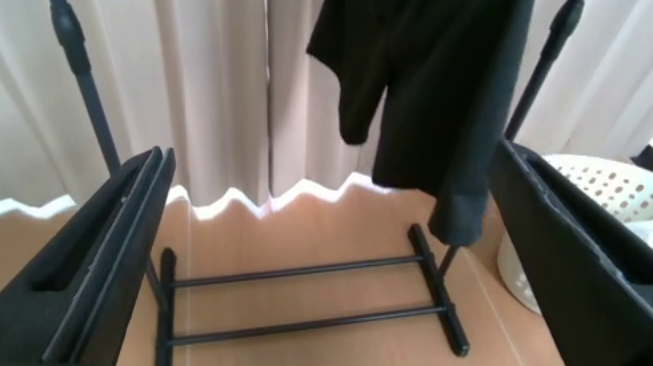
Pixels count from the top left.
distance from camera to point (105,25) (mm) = 932
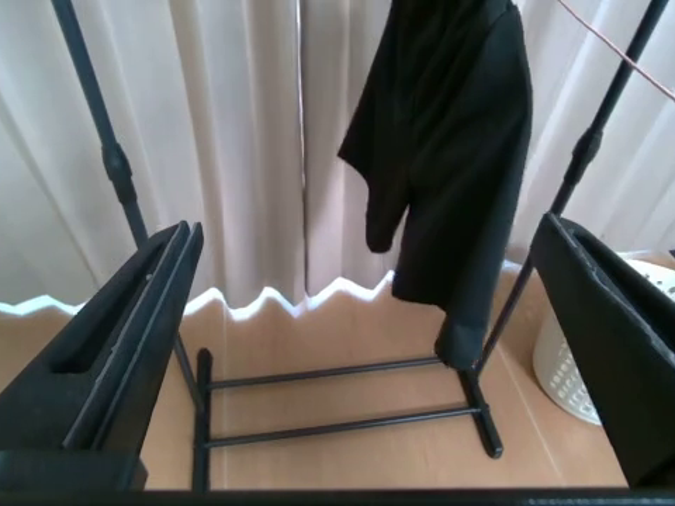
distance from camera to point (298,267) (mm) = 1447
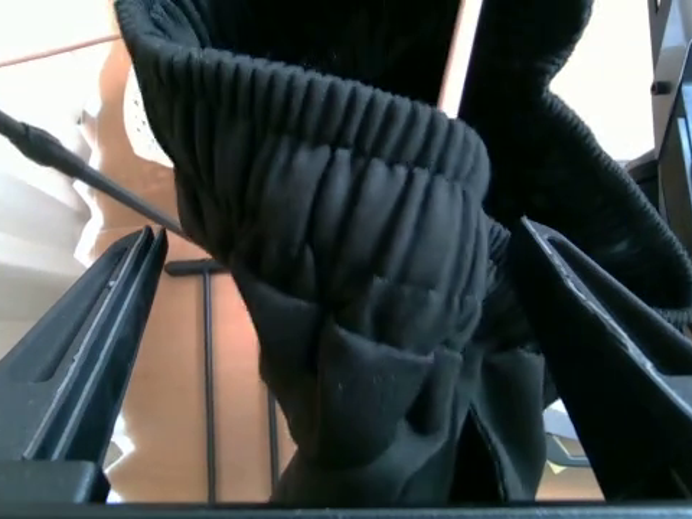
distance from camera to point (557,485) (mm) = 1073
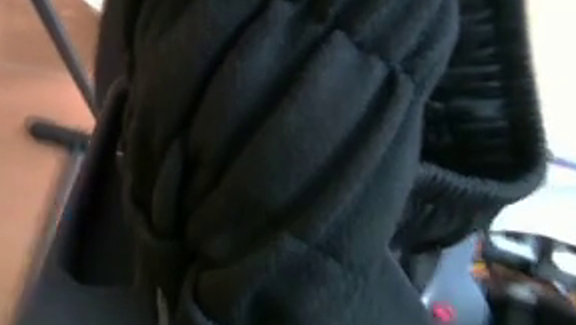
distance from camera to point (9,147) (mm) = 1331
